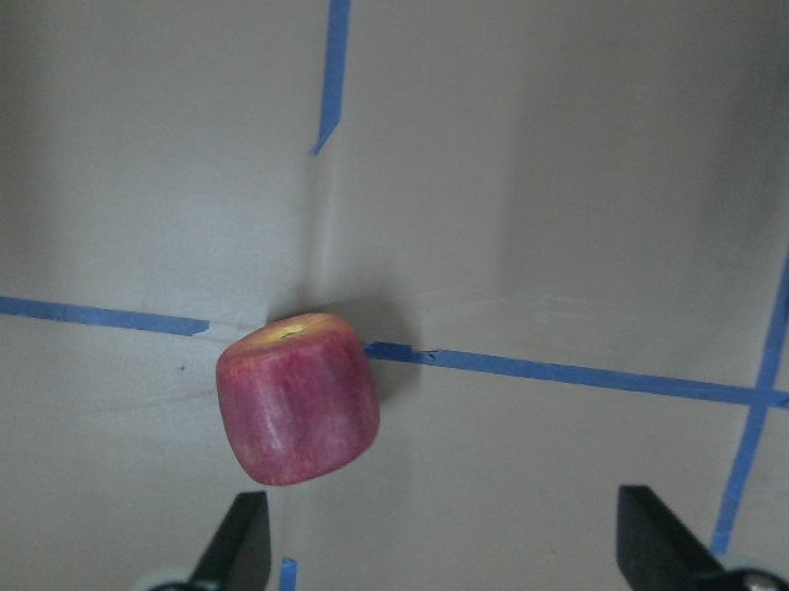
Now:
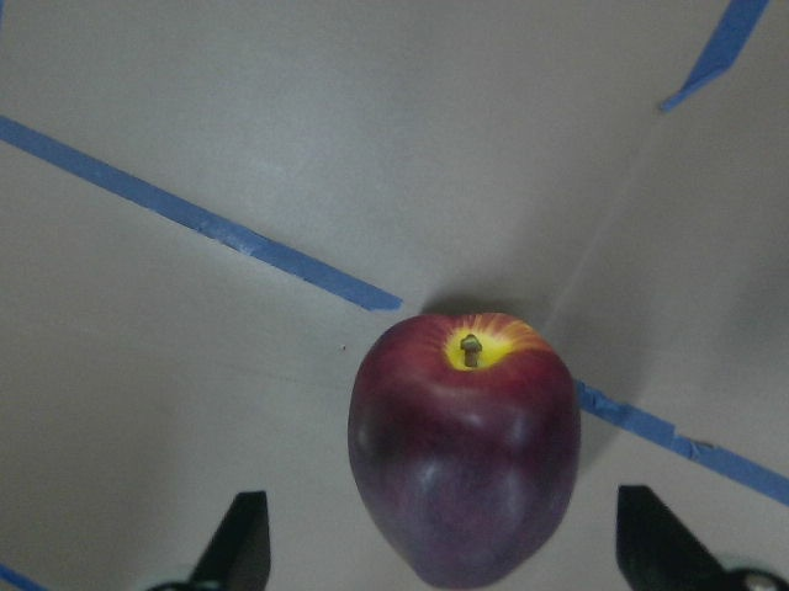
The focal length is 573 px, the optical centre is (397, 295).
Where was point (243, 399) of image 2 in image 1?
[126, 431]
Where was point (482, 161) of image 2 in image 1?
[223, 215]
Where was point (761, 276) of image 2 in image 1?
[413, 232]
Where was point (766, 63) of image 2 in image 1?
[358, 110]
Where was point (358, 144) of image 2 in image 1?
[143, 229]
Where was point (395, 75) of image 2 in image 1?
[151, 180]
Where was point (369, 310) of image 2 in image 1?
[189, 336]
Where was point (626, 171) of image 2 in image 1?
[310, 195]
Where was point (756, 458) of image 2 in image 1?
[466, 349]
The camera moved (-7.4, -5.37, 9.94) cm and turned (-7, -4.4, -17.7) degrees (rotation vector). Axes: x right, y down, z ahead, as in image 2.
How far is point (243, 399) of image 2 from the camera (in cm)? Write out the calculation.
Same point in image 1: (126, 431)
Lens distortion: small
Corrected for the turn = (126, 431) rotated by (7, 4.4, 17.7) degrees = (164, 279)
Shift in y = 279 - 399 = -120 px
Pixels from centre = 279 - 295 = -16 px
Depth = (focal length * move down - pixels from centre * move ahead) / shift = (573 * (-5.37) - (-16) * 9.94) / (-120) = (-3077.01 - (-159.04)) / (-120) = -2917.97 / (-120) = 24.3 cm
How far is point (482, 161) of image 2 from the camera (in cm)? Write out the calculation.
Same point in image 1: (223, 215)
Lens distortion: small
Corrected for the turn = (223, 215) rotated by (7, 4.4, 17.7) degrees = (308, 102)
Shift in x = 308 - 482 = -174 px
Pixels from centre = 308 - 397 = -89 px
Depth = (focal length * move right - pixels from centre * move ahead) / shift = (573 * (-7.4) - (-89) * 9.94) / (-174) = (-4240.2 - (-884.66)) / (-174) = -3355.54 / (-174) = 19.3 cm
